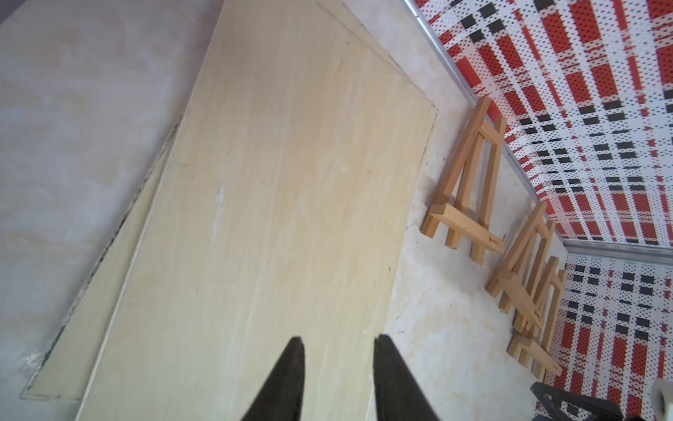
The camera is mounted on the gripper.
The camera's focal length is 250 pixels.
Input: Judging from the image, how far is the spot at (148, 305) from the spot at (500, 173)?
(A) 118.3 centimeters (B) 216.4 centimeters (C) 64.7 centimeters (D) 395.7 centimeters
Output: (C) 64.7 centimeters
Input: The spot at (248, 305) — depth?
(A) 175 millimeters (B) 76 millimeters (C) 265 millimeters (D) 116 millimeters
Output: (C) 265 millimeters
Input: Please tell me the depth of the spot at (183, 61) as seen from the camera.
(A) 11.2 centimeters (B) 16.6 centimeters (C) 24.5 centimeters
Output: (C) 24.5 centimeters
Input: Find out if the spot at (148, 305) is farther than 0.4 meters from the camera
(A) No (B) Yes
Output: (A) No
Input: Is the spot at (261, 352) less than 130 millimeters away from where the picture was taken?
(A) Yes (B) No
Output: (B) No
